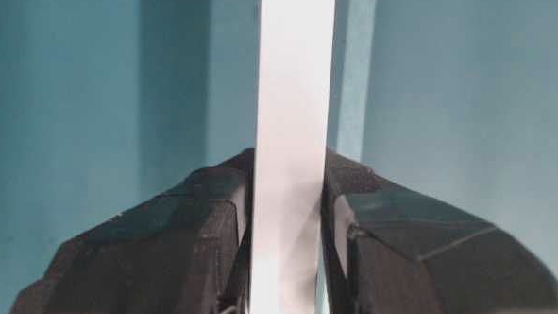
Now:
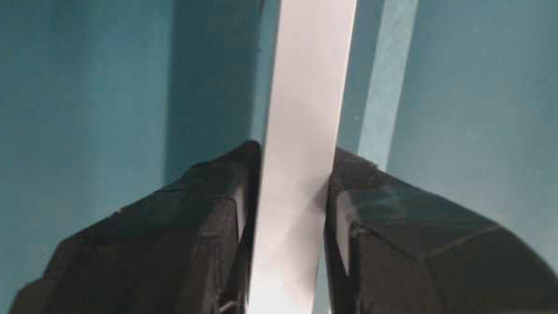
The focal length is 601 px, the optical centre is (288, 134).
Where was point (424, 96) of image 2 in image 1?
[389, 78]
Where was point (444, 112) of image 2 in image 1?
[406, 89]
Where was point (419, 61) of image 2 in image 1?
[382, 49]
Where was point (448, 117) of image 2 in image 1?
[411, 94]
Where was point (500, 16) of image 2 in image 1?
[444, 9]
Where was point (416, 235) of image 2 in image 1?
on the gripper
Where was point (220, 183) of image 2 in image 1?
on the gripper
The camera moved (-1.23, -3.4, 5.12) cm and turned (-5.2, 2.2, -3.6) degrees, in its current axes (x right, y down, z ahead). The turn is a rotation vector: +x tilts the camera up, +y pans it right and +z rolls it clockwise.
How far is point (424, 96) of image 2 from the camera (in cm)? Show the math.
Match in image 1: (389, 78)
Lens distortion: small
With the camera's turn undone = (389, 78) rotated by (5.2, -2.2, 3.6) degrees = (372, 29)
Parallax in y = 29 - 96 = -67 px
Pixels from centre = 29 - 134 = -105 px
Depth = (focal length × move down - pixels from centre × move ahead) / parallax = (601 × (-3.4) - (-105) × 5.12) / (-67) = (-2043.4 - (-537.6)) / (-67) = -1505.8 / (-67) = 22.5 cm
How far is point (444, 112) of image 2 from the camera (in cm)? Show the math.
Match in image 1: (406, 89)
Lens distortion: small
With the camera's turn undone = (406, 89) rotated by (5.2, -2.2, 3.6) degrees = (388, 41)
Parallax in y = 41 - 112 = -71 px
Pixels from centre = 41 - 134 = -93 px
Depth = (focal length × move down - pixels from centre × move ahead) / parallax = (601 × (-3.4) - (-93) × 5.12) / (-71) = (-2043.4 - (-476.16)) / (-71) = -1567.24 / (-71) = 22.1 cm
